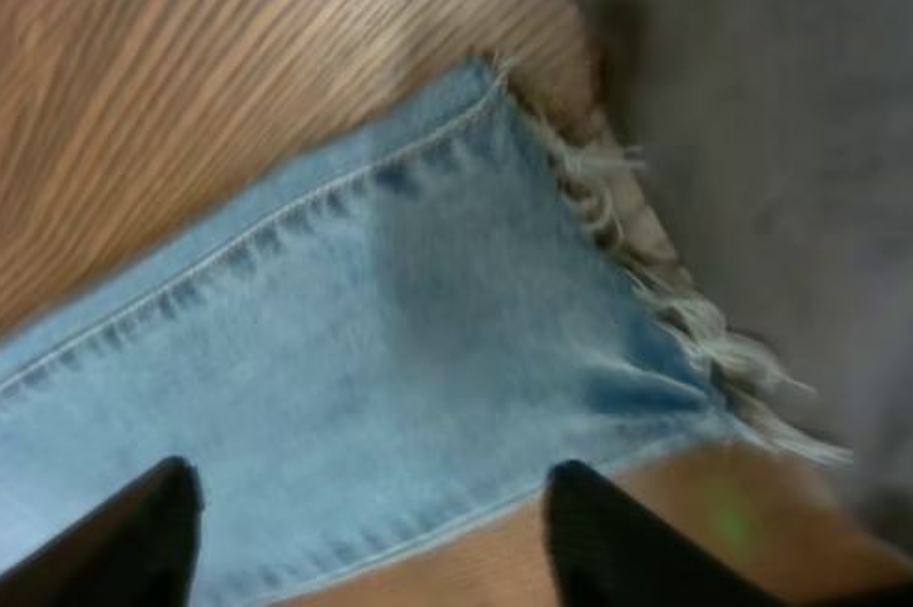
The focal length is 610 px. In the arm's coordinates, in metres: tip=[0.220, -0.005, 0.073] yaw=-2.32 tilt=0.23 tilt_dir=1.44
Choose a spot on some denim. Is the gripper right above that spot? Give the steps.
Denim: at (382, 343)
Spot straight below the gripper: (431, 236)
Gap right in the image ≈ -0.013 m
Gap up in the image ≈ -0.041 m
Image right, in the arm's axes = (cos(yaw), sin(yaw)) = (cos(-2.32), sin(-2.32)) = (-0.681, -0.732)
Image up, in the arm's axes = (-sin(yaw), cos(yaw)) = (0.732, -0.681)
Move = gap right × image right + gap up × image up = -0.013 × (-0.681, -0.732) + (-0.041) × (0.732, -0.681) = (-0.021, 0.037) m
Goal = tip + move = (0.220, -0.005) + (-0.021, 0.037) = (0.199, 0.032) m
Distance to move = √((-0.021)² + 0.037²) = 0.043 m
Lined up (within 0.02 m)? 0.043 ≥ 0.02, so no
